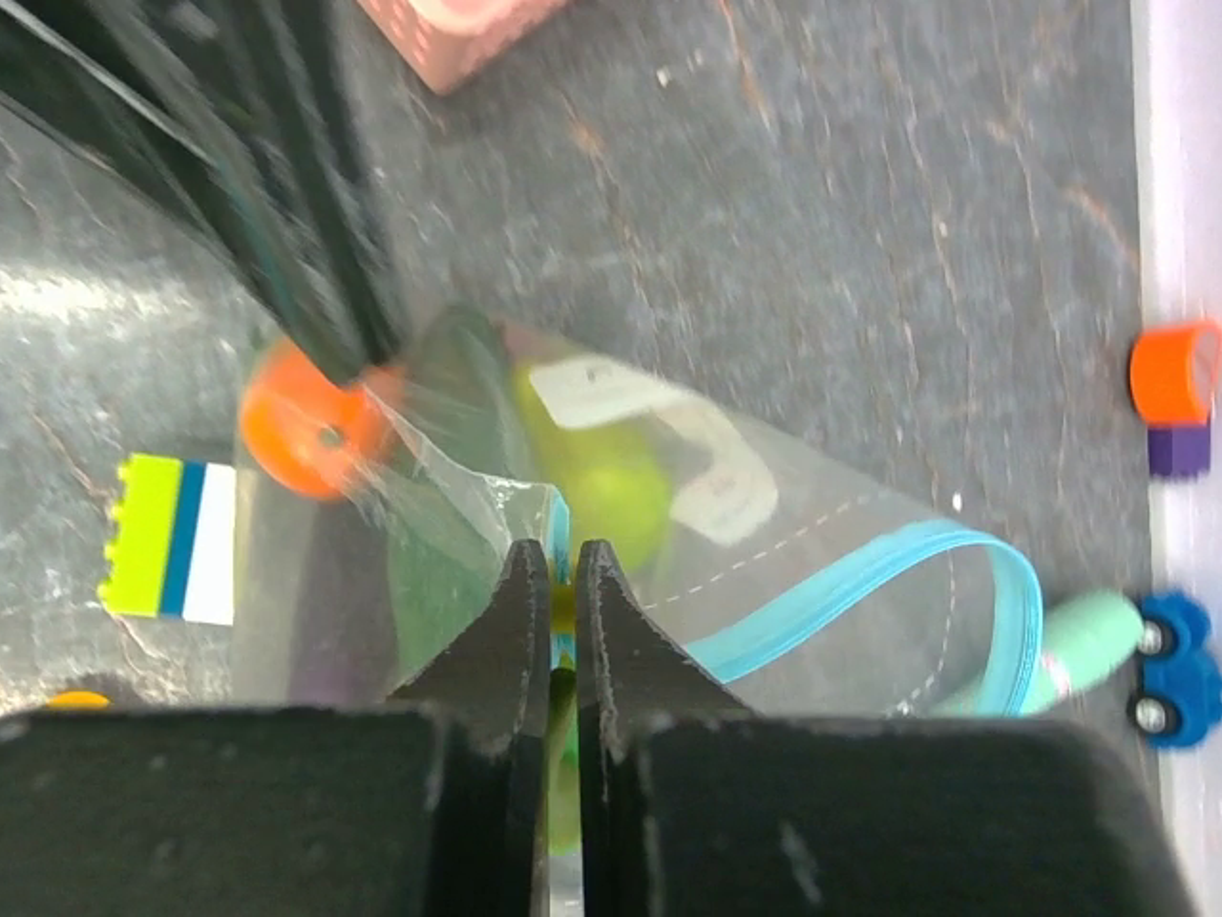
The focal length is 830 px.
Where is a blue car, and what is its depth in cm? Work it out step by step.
Location: (1179, 702)
Edges: (1178, 591), (1178, 747)
Size in the image = 747 − 591 = 156 px
True size ≈ 9.4 cm
Depth = focal length × true size / size in the image = 830 × 9.4 / 156 = 50.0 cm
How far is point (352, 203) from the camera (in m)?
0.10
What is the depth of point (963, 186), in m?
0.48
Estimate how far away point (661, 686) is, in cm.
8.2
